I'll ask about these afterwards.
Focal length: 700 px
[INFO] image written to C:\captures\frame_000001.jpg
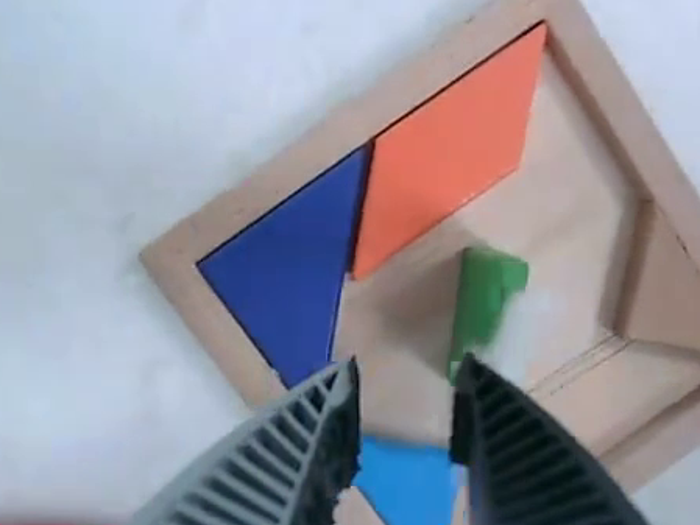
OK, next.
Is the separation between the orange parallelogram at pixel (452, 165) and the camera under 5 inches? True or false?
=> False.
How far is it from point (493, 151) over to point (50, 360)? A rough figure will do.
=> 5 inches.
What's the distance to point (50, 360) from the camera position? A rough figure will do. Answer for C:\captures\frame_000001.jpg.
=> 7 inches.
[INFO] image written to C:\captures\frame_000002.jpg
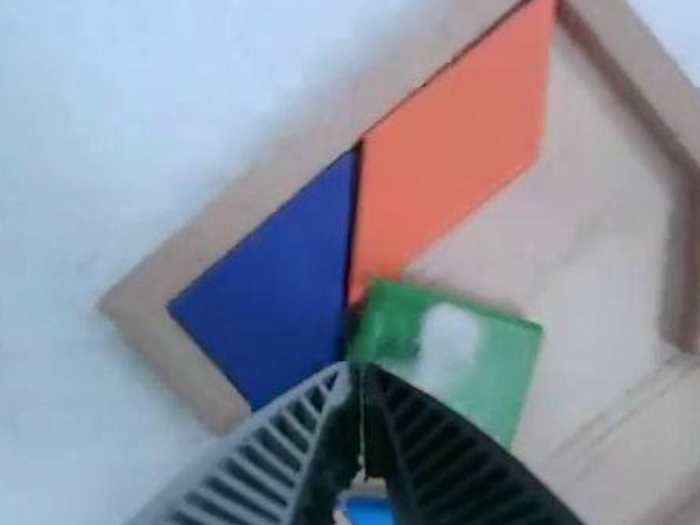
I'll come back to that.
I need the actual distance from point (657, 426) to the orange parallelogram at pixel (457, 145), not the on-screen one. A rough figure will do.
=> 3 inches.
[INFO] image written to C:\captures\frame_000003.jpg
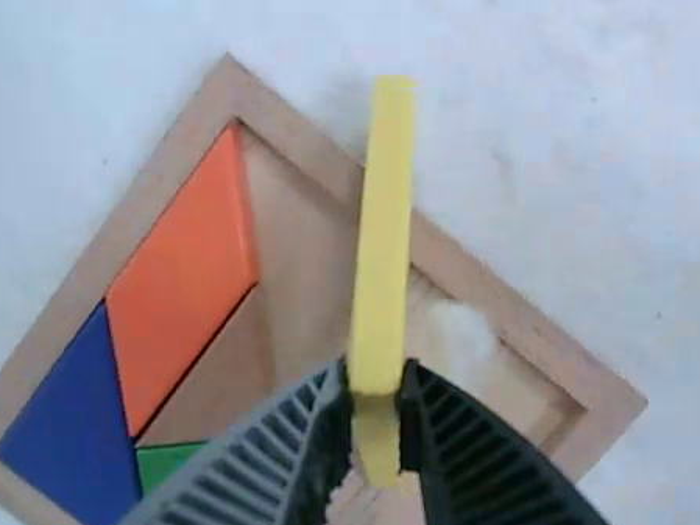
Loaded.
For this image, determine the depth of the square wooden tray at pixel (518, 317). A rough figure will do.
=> 6 inches.
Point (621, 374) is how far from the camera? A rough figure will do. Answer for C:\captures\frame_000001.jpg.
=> 7 inches.
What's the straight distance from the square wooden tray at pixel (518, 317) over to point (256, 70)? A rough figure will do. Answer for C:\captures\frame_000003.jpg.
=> 3 inches.
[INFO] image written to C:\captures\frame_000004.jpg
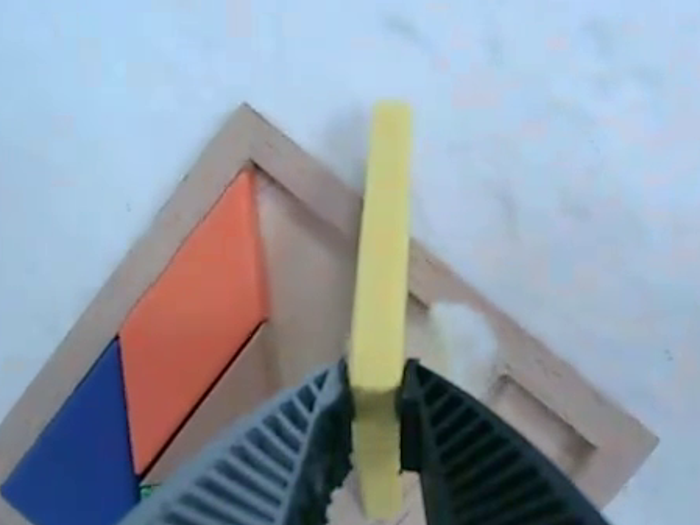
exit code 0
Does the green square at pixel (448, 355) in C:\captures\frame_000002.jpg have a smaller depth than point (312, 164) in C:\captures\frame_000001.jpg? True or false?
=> True.
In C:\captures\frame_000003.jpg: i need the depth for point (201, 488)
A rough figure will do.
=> 4 inches.
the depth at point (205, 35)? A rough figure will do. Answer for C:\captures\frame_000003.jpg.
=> 6 inches.
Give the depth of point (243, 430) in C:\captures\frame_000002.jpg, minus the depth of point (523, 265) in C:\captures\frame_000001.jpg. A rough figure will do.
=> -2 inches.
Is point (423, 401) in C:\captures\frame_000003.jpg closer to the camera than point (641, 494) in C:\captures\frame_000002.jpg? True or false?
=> True.
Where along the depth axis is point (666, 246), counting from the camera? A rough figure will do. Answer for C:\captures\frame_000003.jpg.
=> 6 inches.
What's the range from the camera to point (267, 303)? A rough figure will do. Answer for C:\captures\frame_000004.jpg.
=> 7 inches.
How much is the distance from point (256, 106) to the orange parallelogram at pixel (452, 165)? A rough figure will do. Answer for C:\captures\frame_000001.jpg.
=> 2 inches.
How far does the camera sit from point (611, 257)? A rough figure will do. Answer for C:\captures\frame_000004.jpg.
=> 6 inches.
